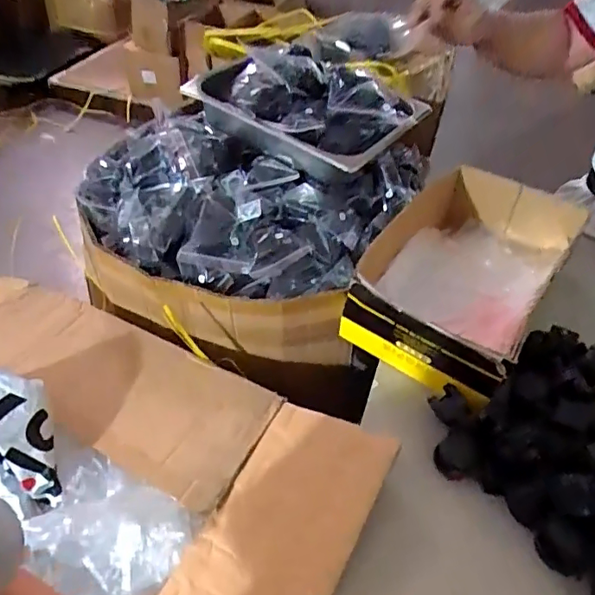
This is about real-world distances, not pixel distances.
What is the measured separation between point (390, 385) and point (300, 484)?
0.602 feet

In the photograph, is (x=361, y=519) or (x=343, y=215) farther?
(x=343, y=215)

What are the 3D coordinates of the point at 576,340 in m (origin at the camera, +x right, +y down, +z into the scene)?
(0.348, 0.053, 0.666)

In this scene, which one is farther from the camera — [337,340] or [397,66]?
[397,66]

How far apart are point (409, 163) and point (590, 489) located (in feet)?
1.89

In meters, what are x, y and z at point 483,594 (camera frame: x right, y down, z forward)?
(0.163, 0.260, 0.468)

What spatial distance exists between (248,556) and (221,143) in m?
0.62

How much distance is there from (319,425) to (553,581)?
10.60 inches

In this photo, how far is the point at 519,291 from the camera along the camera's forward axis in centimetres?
73.2

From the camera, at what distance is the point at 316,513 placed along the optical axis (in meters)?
0.54

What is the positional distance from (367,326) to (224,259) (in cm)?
21.1

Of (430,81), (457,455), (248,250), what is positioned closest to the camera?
(457,455)

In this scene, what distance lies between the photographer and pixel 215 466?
23.89 inches

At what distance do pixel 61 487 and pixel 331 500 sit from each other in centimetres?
30.7

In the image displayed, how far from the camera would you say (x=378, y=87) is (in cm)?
84.2

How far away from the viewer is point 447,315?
2.279 feet

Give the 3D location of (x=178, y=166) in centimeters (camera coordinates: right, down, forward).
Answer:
(-18.7, -20.6, 84.1)

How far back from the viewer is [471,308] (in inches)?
27.69

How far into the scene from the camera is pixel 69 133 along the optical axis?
8.558 ft

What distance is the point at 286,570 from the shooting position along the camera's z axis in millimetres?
512

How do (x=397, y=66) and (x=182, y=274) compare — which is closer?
(x=182, y=274)

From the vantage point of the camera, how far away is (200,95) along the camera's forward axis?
0.85 m

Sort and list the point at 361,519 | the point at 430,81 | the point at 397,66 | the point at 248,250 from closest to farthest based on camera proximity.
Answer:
the point at 361,519
the point at 248,250
the point at 397,66
the point at 430,81
